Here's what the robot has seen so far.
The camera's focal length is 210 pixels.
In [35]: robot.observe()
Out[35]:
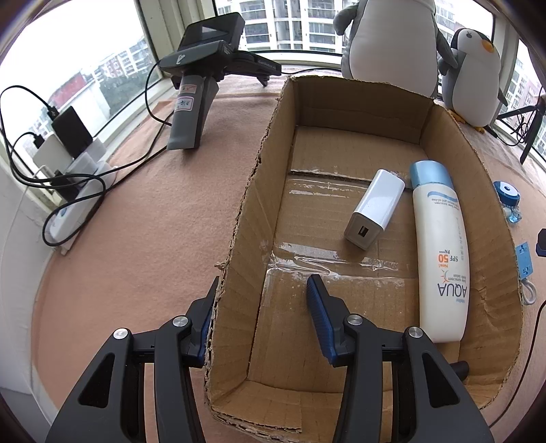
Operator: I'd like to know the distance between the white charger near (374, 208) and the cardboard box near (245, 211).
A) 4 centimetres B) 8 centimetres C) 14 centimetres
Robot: B)
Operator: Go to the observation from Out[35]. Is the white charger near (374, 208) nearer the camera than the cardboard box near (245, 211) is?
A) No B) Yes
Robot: A)
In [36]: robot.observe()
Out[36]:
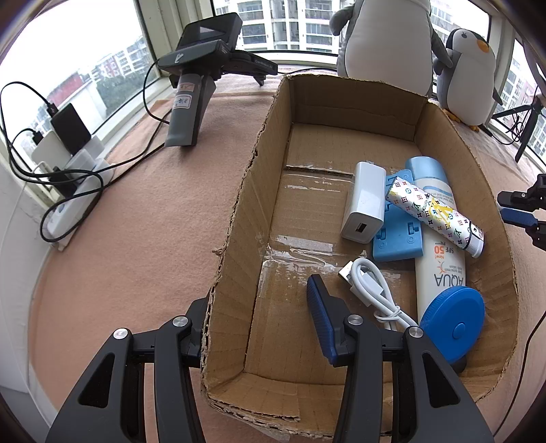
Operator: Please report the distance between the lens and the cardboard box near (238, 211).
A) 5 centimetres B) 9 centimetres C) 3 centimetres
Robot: B)
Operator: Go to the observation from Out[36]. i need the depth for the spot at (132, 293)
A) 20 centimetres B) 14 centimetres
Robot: B)
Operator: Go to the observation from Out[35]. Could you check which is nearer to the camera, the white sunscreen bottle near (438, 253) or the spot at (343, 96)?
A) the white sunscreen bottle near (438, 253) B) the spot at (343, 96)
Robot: A)
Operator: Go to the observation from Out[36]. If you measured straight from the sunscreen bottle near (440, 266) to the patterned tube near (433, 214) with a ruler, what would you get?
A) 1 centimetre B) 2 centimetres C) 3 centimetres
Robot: C)
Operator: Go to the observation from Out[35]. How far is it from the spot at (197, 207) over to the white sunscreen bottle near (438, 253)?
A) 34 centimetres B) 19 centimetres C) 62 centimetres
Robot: B)
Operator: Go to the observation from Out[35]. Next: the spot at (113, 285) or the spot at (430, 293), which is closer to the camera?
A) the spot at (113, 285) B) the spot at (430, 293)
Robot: B)
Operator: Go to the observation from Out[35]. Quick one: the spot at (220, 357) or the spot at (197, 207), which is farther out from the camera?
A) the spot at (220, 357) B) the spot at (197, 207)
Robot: B)
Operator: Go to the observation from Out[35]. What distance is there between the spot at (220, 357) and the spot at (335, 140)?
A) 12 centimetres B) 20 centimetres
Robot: B)
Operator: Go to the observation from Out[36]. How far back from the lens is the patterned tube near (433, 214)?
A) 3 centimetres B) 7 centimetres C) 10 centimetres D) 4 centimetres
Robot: C)
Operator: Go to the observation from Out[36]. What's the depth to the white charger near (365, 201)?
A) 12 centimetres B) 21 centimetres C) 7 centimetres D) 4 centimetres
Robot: A)
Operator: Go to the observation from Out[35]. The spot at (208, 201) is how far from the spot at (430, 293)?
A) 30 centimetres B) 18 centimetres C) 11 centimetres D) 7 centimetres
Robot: B)
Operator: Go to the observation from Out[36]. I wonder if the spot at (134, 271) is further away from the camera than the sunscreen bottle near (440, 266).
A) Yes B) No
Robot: A)
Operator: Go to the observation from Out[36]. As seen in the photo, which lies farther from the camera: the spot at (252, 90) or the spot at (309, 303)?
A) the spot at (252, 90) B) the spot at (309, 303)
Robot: A)
